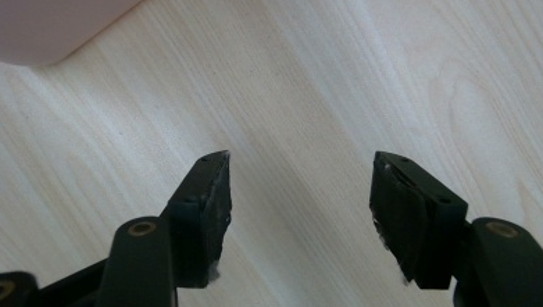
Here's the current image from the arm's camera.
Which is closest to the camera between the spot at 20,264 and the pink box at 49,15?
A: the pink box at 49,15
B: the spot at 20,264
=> A
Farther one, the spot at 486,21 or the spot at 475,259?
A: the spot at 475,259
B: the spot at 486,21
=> B
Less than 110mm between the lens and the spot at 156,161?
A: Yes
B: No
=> B
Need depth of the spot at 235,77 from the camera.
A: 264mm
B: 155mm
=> B
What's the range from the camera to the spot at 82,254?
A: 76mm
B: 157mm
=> B
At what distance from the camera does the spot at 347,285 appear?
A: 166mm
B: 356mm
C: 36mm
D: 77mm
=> A
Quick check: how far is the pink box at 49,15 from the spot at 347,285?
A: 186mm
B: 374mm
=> A
